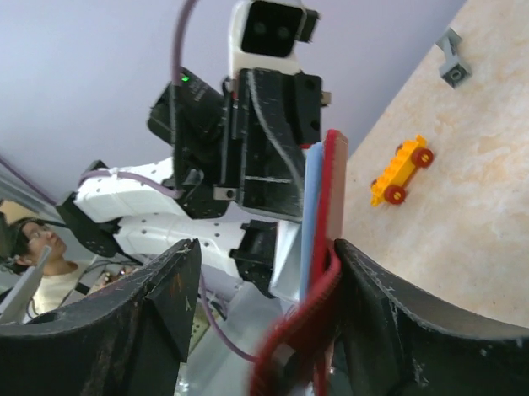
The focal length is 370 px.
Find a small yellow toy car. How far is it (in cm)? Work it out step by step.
Location: (413, 157)
Opposite edges: (378, 204), (425, 140)
Size in the image = sqrt((425 - 378)^2 + (204 - 140)^2) = 79 px
True size ≈ 11.2 cm
Depth = focal length * true size / size in the image = 370 * 11.2 / 79 = 52.5 cm
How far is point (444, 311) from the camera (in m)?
0.078
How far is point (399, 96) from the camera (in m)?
0.715
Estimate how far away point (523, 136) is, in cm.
39.1
